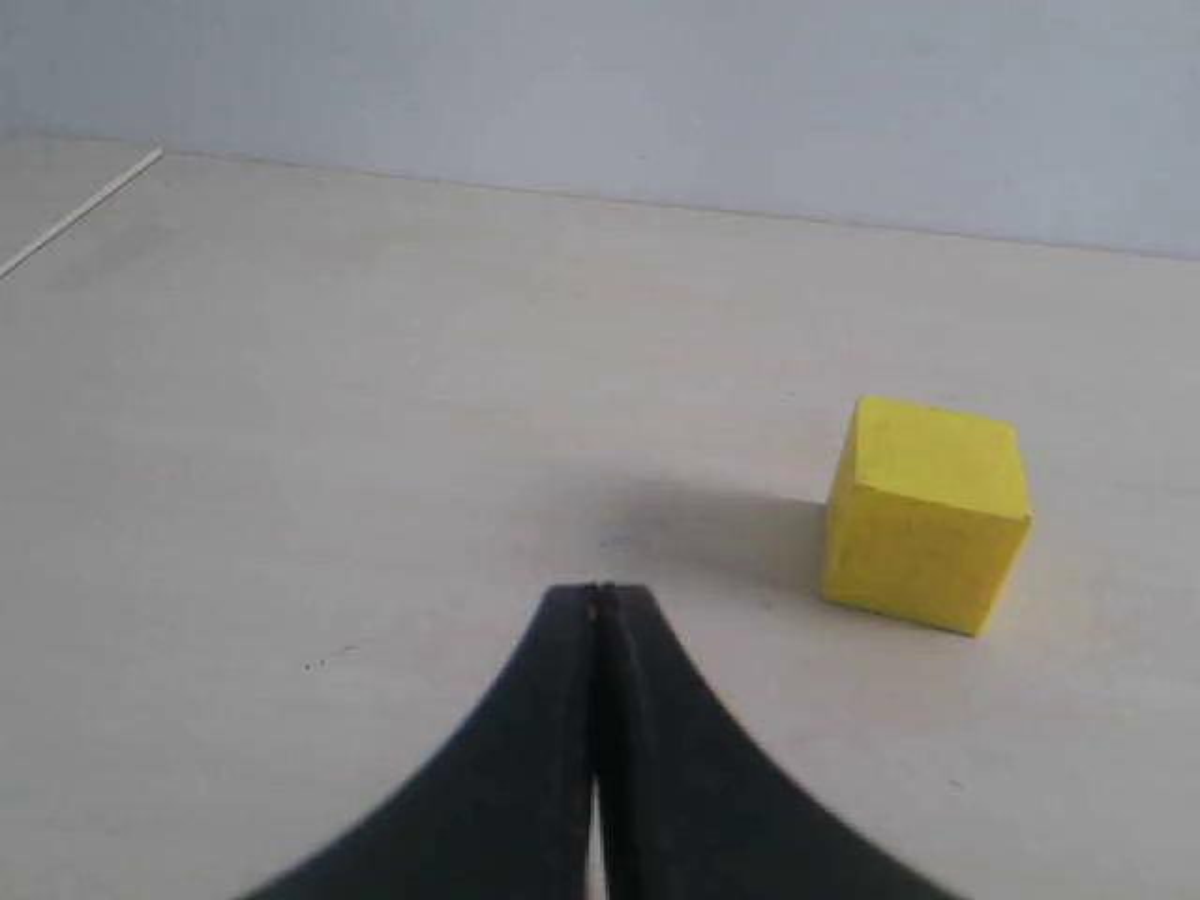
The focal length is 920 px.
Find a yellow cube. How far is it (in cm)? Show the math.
Location: (927, 514)
Opposite edges: (904, 618), (954, 412)
Apparent span = √((954 - 904)² + (618 - 412)²) = 212 px
Physical span ≈ 8.2 cm
Depth = focal length × physical span / apparent span = 920 × 8.2 / 212 = 35.6 cm
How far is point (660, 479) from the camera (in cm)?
41.7
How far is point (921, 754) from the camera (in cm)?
30.9
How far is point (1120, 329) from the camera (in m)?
0.560
